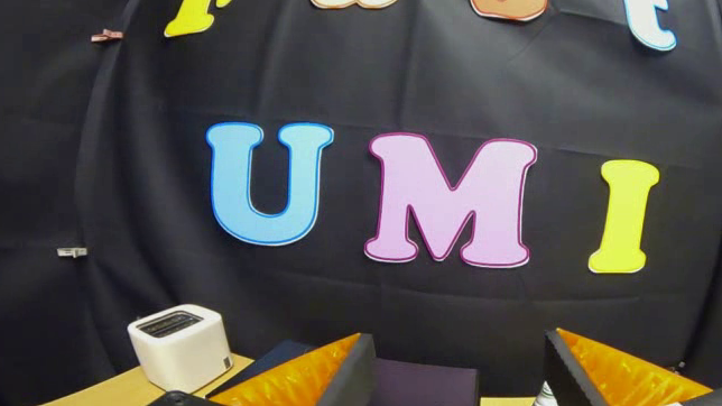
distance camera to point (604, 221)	73.8 cm
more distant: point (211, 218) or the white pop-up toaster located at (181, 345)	Point (211, 218)
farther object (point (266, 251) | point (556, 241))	Point (266, 251)
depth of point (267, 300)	89.7 cm
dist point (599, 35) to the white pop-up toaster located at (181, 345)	126.8 cm
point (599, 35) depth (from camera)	71.6 cm
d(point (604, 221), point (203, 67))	116.6 cm
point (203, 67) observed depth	91.7 cm
